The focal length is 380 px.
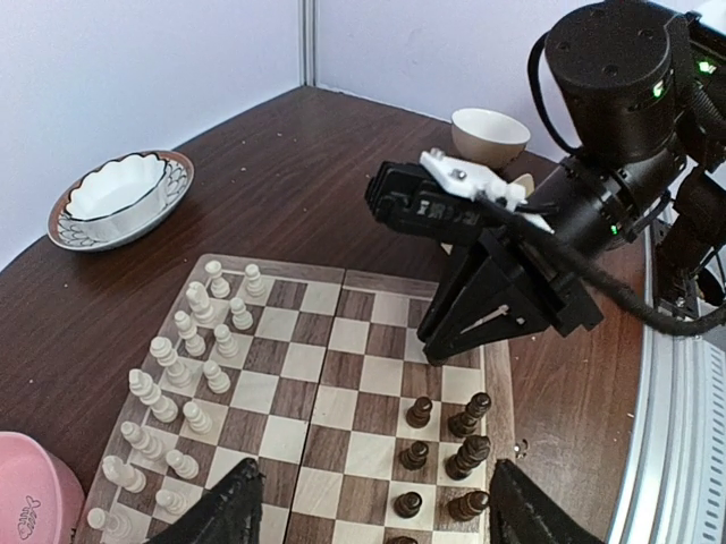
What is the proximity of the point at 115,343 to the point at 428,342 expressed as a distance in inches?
11.04

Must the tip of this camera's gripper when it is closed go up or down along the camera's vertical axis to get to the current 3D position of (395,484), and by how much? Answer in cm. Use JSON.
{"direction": "down", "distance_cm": 7.4}

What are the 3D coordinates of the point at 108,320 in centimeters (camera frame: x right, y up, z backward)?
(-26.0, -3.6, -31.2)

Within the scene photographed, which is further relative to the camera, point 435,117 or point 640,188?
point 435,117

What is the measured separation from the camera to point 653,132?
129 mm

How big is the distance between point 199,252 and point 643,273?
0.53 meters

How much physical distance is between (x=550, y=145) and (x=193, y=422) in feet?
2.17

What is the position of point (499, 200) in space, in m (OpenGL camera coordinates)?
(0.056, 0.037, -0.160)

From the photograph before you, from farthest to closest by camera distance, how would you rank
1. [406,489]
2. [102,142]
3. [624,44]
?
1. [102,142]
2. [406,489]
3. [624,44]

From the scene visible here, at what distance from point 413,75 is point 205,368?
0.67 meters

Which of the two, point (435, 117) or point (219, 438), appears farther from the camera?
point (435, 117)

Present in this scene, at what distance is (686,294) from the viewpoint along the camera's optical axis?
36.8cm

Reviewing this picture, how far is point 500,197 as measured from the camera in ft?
0.52

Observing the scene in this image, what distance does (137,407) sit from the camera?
23.6cm

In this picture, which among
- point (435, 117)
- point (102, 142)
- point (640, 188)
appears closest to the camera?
point (640, 188)

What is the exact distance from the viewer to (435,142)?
1.890 feet

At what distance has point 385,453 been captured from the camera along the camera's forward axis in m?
0.23

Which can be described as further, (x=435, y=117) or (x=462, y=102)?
(x=435, y=117)

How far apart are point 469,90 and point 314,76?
1.181 ft

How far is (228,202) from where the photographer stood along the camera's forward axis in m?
0.44

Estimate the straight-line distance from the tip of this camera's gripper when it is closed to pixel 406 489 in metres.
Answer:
0.15

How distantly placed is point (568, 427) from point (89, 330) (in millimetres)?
446

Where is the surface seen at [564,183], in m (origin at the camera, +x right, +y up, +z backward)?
(0.106, 0.056, -0.189)

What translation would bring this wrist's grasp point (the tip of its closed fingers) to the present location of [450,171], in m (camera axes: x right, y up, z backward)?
(0.033, 0.102, -0.068)

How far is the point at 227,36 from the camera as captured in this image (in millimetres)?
548

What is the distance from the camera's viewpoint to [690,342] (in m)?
0.33

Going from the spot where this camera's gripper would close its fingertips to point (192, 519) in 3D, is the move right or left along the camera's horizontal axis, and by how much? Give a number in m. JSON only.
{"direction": "left", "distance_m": 0.037}
